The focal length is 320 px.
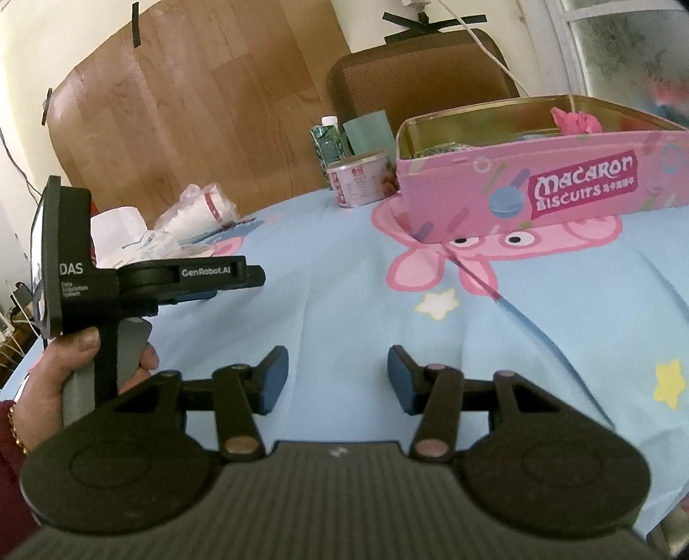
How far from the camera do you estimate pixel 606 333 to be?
0.111 m

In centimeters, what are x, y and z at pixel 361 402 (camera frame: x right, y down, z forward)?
(1.2, 5.9, 13.9)

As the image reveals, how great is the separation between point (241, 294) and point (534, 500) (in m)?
0.268

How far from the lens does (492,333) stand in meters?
0.146

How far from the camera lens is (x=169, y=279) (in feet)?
0.524

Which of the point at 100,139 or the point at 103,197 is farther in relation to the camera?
the point at 103,197

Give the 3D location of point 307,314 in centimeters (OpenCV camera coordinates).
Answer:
(-2.0, 2.7, 21.5)

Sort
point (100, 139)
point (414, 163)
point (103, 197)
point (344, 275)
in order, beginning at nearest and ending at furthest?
point (414, 163)
point (344, 275)
point (100, 139)
point (103, 197)

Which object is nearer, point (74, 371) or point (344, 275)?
point (74, 371)

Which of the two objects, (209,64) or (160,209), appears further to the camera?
(160,209)

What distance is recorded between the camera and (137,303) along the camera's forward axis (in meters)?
0.160

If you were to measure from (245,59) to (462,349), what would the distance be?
1.974 ft

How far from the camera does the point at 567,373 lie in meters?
0.108

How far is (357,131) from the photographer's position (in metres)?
0.500

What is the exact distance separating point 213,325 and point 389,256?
0.151 m

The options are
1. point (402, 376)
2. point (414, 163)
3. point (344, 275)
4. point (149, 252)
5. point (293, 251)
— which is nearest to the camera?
point (402, 376)

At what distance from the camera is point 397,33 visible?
1.528 ft

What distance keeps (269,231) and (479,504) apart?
15.86 inches

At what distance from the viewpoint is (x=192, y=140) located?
1.849 feet

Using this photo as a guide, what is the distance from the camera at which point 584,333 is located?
4.65 inches

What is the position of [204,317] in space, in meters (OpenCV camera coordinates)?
(-0.117, 0.037, 0.264)

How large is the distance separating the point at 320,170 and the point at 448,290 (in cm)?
47.2

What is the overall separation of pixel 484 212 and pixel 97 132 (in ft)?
2.596
